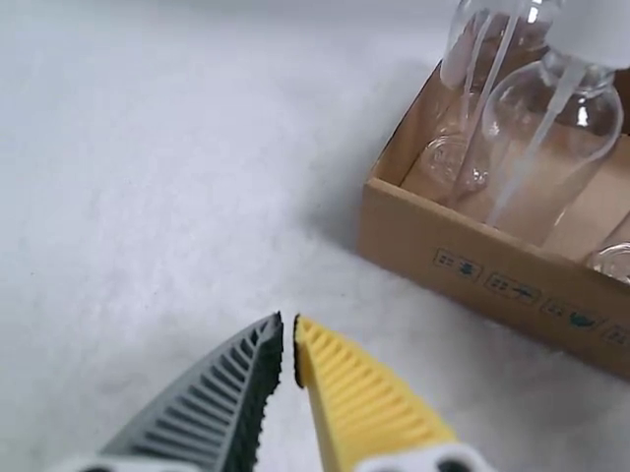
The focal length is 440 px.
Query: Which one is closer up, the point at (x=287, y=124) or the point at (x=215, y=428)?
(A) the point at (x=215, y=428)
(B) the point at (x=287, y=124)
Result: A
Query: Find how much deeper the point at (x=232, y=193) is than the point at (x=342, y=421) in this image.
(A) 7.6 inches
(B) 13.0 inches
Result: A
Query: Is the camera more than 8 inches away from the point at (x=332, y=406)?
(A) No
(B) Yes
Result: A
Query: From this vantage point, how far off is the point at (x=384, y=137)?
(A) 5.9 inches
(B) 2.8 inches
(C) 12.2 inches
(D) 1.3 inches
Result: C
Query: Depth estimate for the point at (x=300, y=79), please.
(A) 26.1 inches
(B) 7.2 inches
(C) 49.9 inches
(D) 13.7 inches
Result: D
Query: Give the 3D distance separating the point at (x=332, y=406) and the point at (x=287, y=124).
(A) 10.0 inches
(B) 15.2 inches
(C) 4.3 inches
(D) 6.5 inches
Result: A
